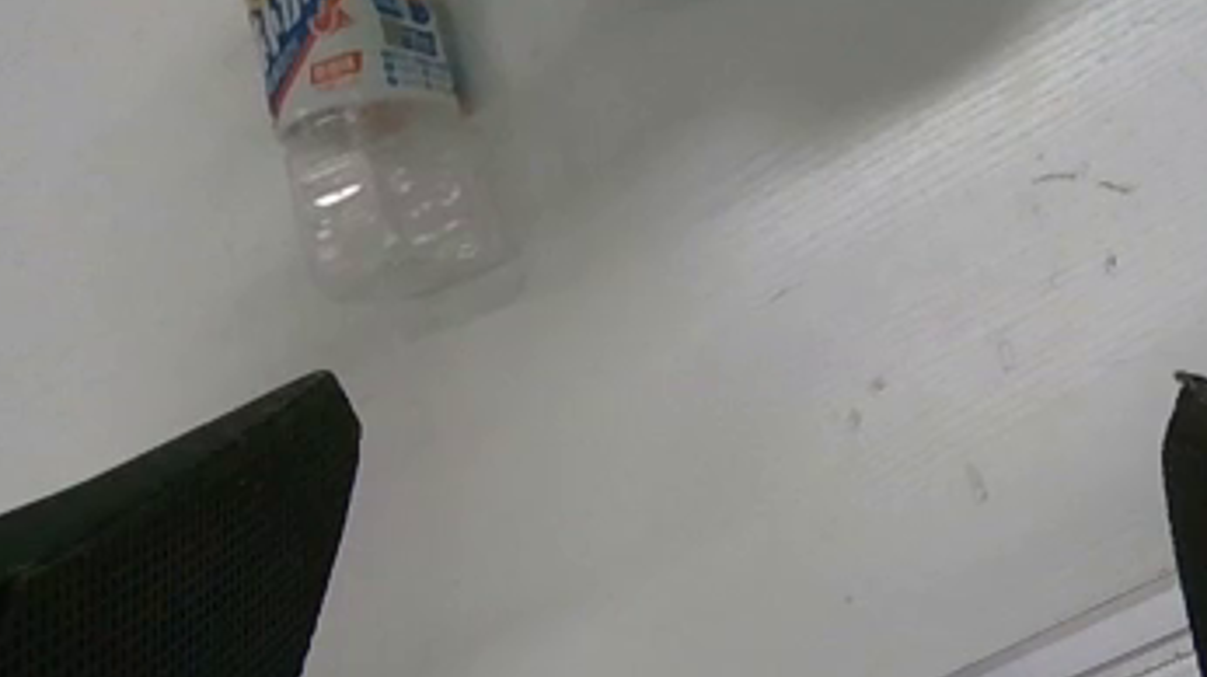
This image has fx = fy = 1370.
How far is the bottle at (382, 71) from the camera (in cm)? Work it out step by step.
Physical span: about 7.7 cm
Endpoints: (270, 100), (456, 53)
Span in the image = sqrt((456 - 270)^2 + (100 - 53)^2) = 192 px
Distance = focal length * physical span / span in the image = 1370 * 7.7 / 192 = 54.9 cm
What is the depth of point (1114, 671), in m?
0.487
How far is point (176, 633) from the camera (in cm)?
10.9
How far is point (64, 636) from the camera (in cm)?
9.3
